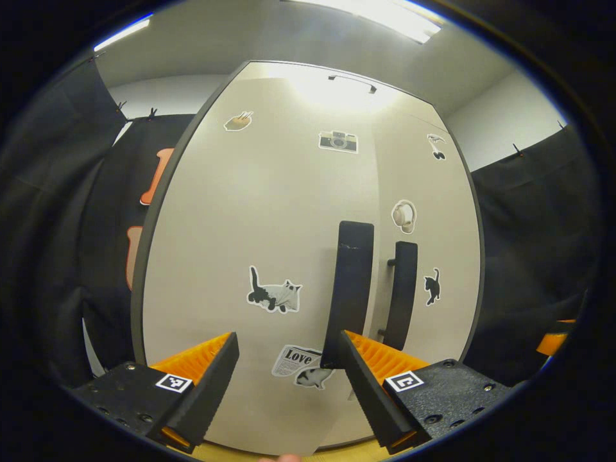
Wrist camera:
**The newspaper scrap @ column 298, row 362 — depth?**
around 7 inches

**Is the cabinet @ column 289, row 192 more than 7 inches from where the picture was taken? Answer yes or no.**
yes

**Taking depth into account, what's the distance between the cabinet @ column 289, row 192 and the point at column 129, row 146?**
around 36 inches

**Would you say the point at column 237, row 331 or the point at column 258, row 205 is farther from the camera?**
the point at column 258, row 205

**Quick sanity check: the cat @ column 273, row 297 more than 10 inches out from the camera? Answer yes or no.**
no

